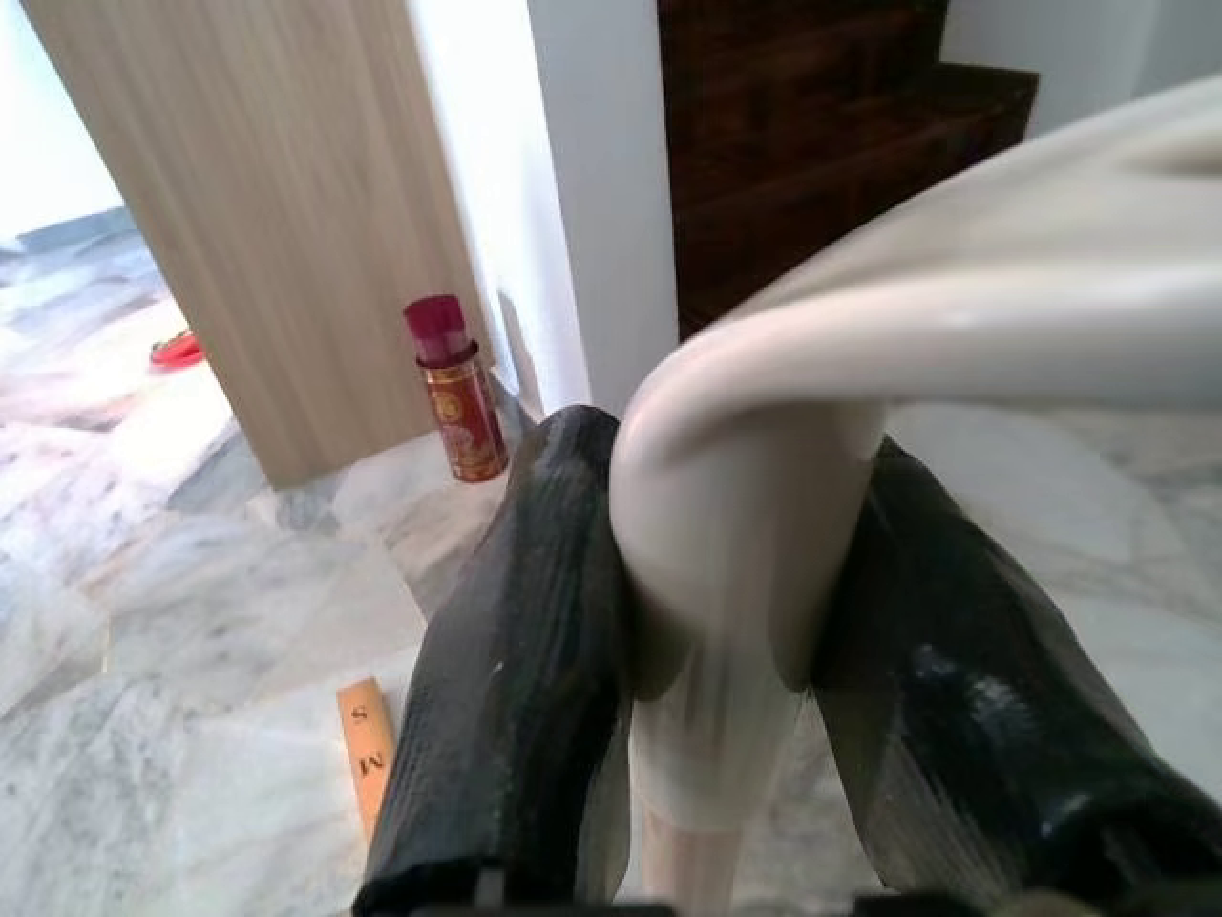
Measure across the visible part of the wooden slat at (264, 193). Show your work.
Actual size ≈ 46.6 cm
Endpoints: (153, 252), (430, 108)
Apparent size = √((430 − 153)² + (252 − 108)²) = 312 px
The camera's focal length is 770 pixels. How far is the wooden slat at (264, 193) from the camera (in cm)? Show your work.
Distance from the camera = focal length × actual size / apparent size = 770 × 46.6 / 312 = 115.0 cm
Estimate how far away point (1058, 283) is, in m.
0.063
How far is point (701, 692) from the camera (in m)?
0.078
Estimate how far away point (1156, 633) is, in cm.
93.0
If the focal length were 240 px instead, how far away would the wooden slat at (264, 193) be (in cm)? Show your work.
Distance from the camera = focal length × actual size / apparent size = 240 × 46.6 / 312 = 35.8 cm
